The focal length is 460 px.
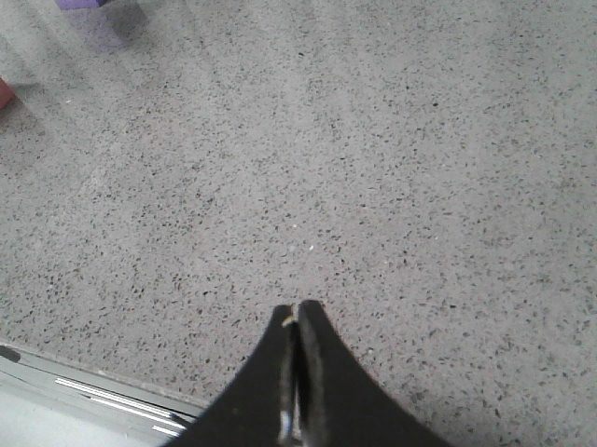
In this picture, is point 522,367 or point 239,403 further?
point 522,367

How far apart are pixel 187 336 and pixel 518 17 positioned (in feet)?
1.052

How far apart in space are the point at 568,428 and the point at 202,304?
0.179 metres

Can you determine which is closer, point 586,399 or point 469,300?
point 586,399

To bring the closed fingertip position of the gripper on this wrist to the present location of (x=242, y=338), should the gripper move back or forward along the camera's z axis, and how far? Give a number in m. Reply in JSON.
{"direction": "forward", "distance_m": 0.122}

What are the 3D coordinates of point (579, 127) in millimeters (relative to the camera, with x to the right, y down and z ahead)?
(165, -50, 269)

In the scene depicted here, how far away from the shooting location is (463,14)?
35.9 centimetres

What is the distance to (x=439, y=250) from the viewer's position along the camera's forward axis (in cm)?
24.2

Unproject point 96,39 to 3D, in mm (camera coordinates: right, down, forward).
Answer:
(-205, -179, 477)

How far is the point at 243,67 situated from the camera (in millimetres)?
386

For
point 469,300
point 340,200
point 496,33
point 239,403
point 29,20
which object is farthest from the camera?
point 29,20

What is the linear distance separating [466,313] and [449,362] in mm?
26

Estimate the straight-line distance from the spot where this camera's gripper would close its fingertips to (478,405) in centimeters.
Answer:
11.8

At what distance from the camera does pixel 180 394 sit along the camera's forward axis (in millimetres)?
228

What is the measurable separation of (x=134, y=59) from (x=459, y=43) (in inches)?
11.37

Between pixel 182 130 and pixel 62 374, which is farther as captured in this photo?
pixel 182 130

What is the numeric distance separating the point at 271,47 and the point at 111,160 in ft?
0.537

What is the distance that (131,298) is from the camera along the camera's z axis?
27.0cm

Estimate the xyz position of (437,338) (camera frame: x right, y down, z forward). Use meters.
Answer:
(0.066, 0.059, 0.215)

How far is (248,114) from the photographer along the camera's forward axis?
0.347 meters

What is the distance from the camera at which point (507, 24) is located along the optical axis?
0.339 metres

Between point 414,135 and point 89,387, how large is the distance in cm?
24.1

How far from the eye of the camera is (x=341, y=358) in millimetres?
85

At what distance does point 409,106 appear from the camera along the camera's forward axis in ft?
1.023

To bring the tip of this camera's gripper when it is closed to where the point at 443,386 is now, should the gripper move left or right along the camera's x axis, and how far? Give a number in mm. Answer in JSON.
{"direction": "right", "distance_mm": 62}

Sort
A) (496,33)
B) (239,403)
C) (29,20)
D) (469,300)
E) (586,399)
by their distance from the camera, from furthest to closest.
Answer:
(29,20) → (496,33) → (469,300) → (586,399) → (239,403)

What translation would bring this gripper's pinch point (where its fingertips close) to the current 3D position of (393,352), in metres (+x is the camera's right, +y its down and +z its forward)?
(0.043, 0.034, 0.099)
